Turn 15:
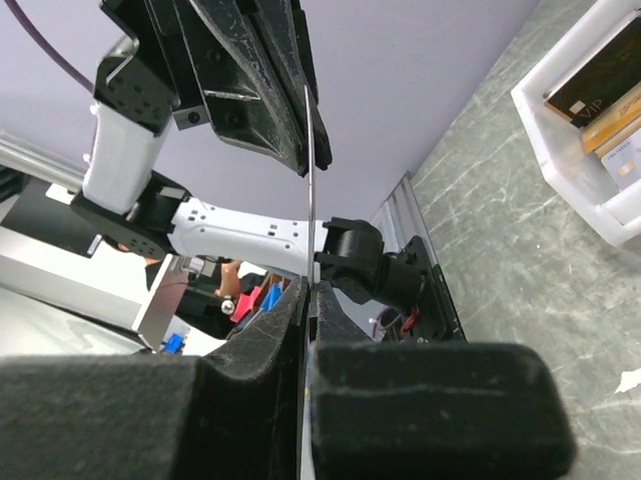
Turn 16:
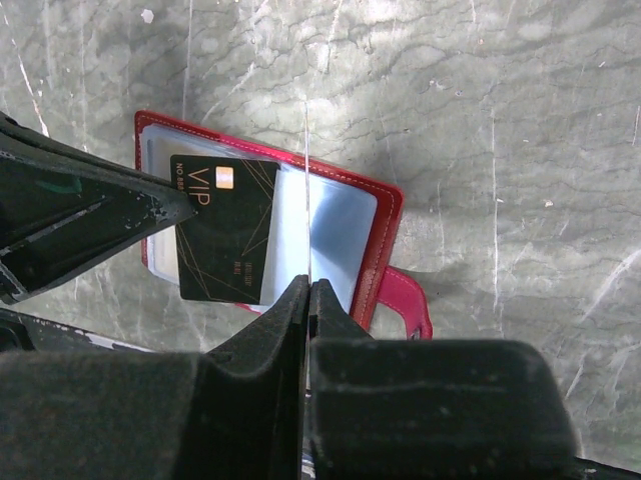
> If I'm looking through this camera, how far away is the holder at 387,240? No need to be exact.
19 cm.
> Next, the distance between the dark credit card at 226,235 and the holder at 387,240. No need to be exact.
9 cm.
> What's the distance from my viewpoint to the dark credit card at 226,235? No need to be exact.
21 cm.
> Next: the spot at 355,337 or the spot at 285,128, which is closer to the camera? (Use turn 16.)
The spot at 355,337.
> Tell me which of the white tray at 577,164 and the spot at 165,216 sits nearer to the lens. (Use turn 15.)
The white tray at 577,164.
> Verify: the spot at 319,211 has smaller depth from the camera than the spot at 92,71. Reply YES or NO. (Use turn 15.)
NO.
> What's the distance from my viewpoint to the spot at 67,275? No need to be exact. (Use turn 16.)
17 cm.
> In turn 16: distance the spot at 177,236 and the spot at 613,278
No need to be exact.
20 cm.
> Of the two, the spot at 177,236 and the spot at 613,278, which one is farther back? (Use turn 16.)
The spot at 177,236.
